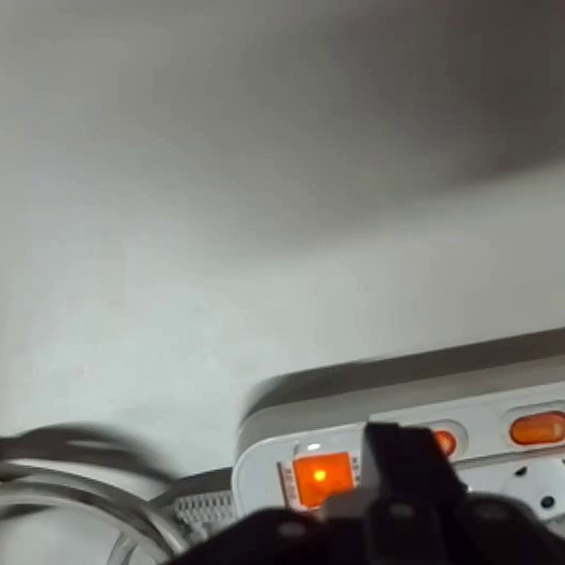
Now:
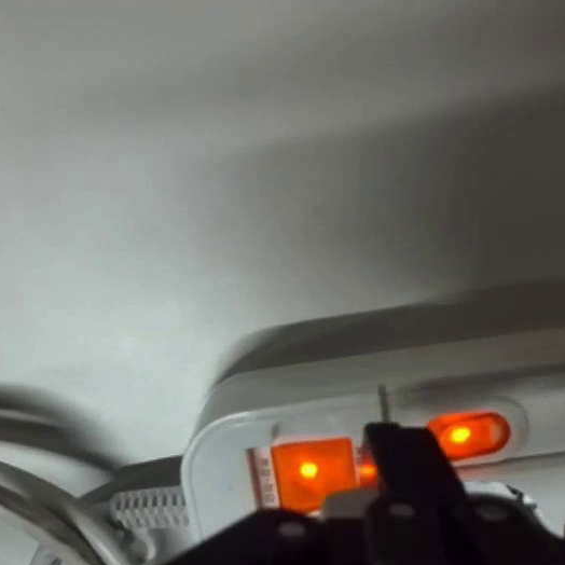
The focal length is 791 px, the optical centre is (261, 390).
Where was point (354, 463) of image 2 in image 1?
[351, 470]
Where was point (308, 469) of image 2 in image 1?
[319, 475]
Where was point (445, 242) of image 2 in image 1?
[407, 310]
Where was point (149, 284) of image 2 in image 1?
[197, 346]
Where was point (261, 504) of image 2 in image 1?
[286, 502]
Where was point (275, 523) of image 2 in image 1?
on the gripper
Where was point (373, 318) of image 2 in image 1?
[358, 365]
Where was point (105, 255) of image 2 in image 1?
[164, 327]
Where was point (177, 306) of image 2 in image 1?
[217, 361]
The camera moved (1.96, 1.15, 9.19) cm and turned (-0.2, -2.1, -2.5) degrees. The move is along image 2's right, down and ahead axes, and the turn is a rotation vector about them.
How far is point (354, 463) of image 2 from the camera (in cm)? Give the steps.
Match in image 1: (351, 470)
Lens distortion: small
Corrected for the turn = (351, 470) rotated by (0.2, 2.1, 2.5) degrees = (377, 472)
Disparity in x = 377 - 354 = 23 px
Pixels from centre = 377 - 261 = 116 px
Depth = (focal length * move right - pixels from centre * move ahead) / disparity = (791 * 1.96 - 116 * 9.19) / 23 = (1550.36 - 1066.04) / 23 = 484.32 / 23 = 21.1 cm
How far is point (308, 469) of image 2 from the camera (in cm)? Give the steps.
Match in image 1: (319, 475)
Lens distortion: small
Corrected for the turn = (319, 475) rotated by (0.2, 2.1, 2.5) degrees = (344, 476)
Disparity in x = 344 - 308 = 36 px
Pixels from centre = 344 - 261 = 83 px
Depth = (focal length * move right - pixels from centre * move ahead) / disparity = (791 * 1.96 - 83 * 9.19) / 36 = (1550.36 - 762.77) / 36 = 787.59 / 36 = 21.9 cm
